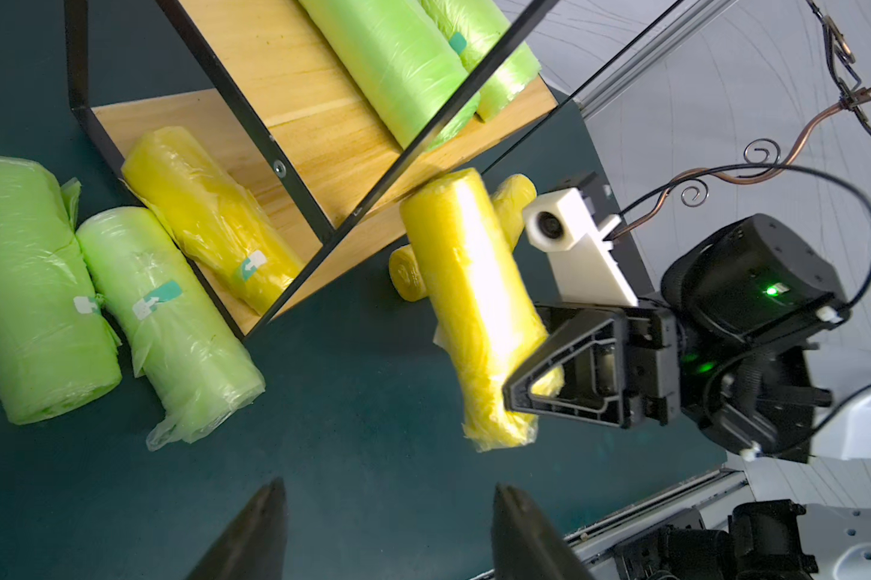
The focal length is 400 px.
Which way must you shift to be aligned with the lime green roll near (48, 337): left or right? Left.
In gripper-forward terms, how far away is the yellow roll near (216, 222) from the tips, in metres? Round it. 0.19m.
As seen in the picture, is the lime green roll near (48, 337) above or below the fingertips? Above.
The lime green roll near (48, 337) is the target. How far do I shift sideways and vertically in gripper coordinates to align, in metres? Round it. Left: 0.17m and down: 0.03m.
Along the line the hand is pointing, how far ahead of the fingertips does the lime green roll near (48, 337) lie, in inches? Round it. 4in.
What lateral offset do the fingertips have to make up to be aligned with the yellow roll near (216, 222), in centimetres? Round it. Left: 11cm.
